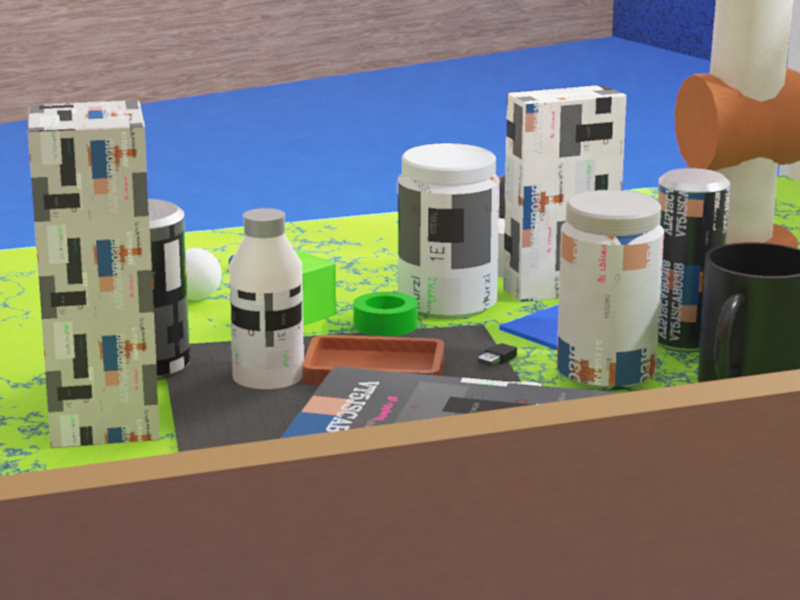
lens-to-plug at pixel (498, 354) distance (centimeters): 132
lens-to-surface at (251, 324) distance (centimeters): 126
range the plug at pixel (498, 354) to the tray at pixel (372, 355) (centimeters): 10
